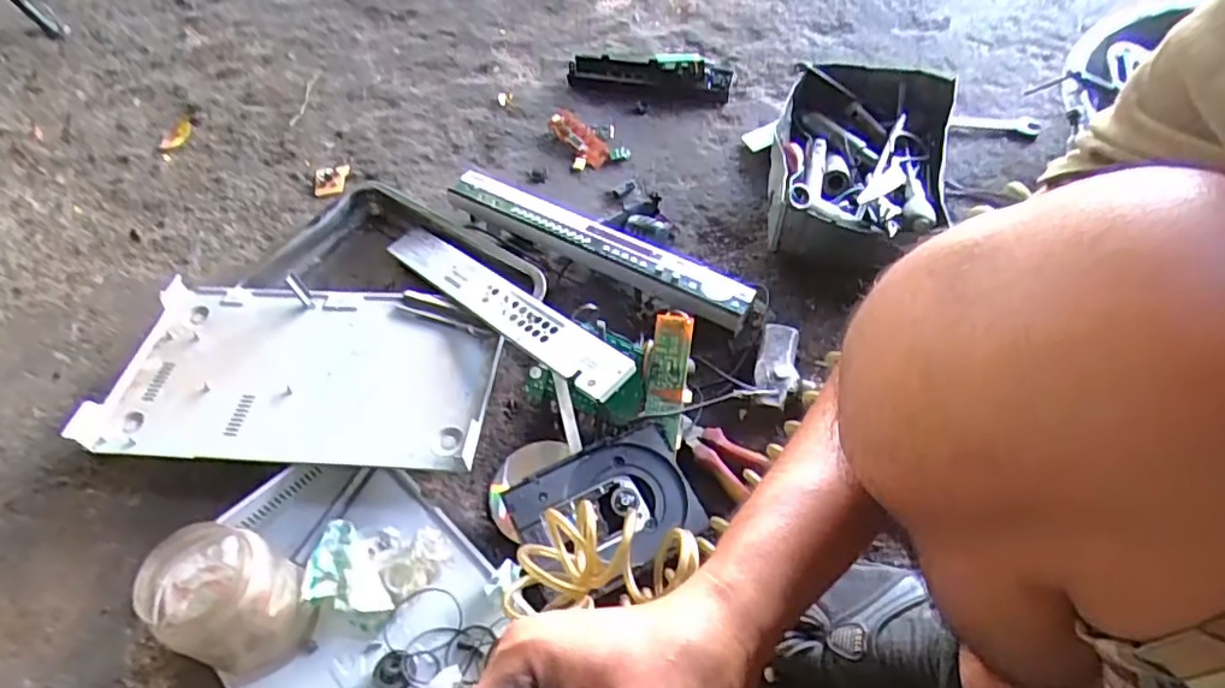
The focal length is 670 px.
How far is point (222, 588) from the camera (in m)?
0.548
